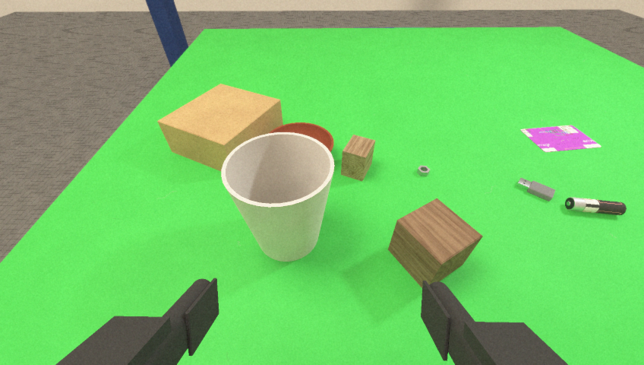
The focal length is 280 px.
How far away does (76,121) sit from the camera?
202.1cm

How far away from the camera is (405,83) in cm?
52.1

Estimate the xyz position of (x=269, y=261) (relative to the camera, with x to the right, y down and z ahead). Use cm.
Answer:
(-4.9, 7.3, 26.0)

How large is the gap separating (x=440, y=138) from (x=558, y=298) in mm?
231

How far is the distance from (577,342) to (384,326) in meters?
0.145

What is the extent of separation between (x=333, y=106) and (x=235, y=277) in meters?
0.314

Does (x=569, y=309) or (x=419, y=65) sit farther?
(x=419, y=65)

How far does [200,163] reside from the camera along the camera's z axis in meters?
0.357

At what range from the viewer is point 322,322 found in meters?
0.222

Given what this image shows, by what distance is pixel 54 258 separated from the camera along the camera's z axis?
0.859 feet

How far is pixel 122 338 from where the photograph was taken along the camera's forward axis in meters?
0.091

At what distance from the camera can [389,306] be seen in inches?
9.10

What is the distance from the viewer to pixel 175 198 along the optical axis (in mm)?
315

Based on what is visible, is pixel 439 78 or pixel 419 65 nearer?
pixel 439 78

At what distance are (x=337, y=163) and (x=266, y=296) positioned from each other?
184 millimetres

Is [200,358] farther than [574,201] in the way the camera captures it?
No

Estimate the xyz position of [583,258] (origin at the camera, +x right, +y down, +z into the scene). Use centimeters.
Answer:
(24.7, 7.1, 26.3)
